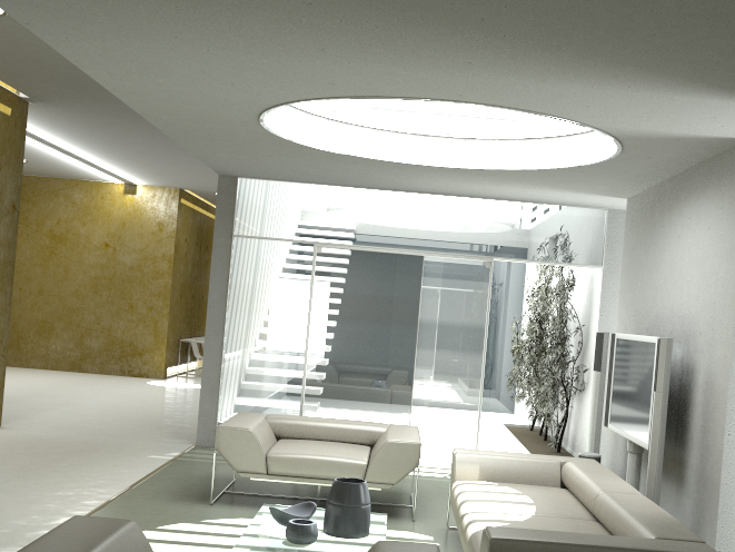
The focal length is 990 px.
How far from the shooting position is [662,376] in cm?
611

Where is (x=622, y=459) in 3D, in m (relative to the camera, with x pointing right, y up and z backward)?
(2.17, -1.56, -8.25)

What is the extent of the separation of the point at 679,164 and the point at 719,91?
2168 mm

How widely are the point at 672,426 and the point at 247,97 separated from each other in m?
3.68

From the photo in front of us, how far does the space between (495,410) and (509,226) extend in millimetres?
6600

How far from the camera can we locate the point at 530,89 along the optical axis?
16.8ft

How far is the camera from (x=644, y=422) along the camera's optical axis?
22.2ft

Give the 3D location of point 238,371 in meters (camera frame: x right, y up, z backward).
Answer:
(-1.28, -0.95, -9.86)

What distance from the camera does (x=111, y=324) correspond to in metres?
17.1

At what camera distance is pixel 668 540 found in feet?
14.1

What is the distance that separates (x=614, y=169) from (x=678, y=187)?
1.62ft

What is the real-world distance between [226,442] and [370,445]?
128 cm

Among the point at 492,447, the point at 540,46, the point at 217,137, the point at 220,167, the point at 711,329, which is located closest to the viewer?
the point at 540,46

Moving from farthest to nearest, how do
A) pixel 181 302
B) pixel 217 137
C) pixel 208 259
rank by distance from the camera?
pixel 208 259 > pixel 181 302 > pixel 217 137

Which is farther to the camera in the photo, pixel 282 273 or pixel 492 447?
pixel 492 447

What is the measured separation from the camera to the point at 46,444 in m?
9.21

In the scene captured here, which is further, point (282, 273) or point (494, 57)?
point (282, 273)

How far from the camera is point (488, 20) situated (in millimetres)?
4028

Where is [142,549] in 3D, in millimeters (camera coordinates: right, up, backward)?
(-876, -1067, -3863)

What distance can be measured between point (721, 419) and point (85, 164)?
1144cm

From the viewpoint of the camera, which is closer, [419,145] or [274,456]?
[274,456]

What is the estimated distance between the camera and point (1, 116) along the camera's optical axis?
963 cm

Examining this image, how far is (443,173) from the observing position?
27.6 feet
